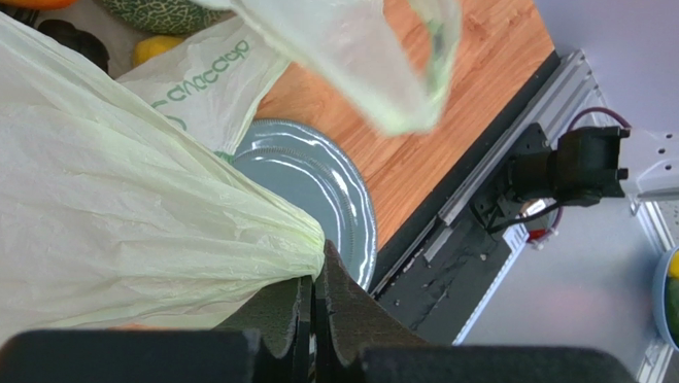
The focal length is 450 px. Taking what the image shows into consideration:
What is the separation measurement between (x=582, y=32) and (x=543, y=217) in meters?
0.337

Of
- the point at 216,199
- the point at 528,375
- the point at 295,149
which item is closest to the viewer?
the point at 528,375

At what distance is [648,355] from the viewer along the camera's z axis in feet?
2.692

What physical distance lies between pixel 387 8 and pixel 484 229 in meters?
0.303

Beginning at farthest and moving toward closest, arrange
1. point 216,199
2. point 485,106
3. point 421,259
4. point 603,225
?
point 603,225
point 485,106
point 421,259
point 216,199

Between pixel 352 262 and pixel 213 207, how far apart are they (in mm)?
335

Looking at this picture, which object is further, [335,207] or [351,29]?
[335,207]

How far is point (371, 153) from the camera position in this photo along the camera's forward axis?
19.60 inches

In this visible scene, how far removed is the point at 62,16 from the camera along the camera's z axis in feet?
1.084

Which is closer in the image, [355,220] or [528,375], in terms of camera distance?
[528,375]

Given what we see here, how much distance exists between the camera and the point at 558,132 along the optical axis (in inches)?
28.11

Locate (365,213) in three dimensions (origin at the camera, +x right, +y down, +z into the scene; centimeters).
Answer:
(2.6, 2.3, 46.0)

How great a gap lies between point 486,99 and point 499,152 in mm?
76

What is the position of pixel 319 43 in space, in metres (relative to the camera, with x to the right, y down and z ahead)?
(-0.012, -0.088, 0.264)

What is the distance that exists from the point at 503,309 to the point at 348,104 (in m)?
0.346

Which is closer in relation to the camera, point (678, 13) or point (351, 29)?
point (351, 29)

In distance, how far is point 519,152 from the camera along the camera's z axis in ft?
2.080

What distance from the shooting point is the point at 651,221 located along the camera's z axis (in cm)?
86.5

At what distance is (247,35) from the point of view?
0.269m

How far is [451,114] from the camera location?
578mm

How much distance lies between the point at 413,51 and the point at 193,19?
29.8cm

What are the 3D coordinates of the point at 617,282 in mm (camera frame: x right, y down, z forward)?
(475, 156, 778)

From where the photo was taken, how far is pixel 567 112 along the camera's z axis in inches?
28.89
